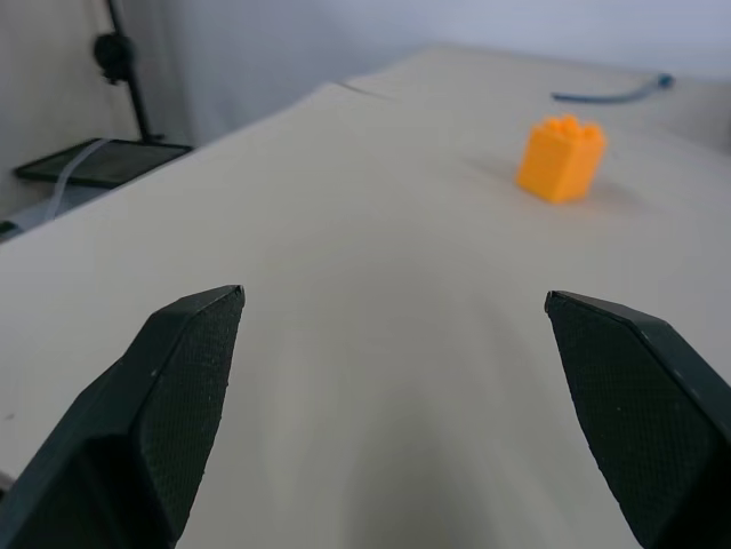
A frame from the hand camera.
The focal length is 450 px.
With the gripper opened to 0.067 m, will the orange-yellow cube at 561,160 fit between the fingers? Return a boolean.
True
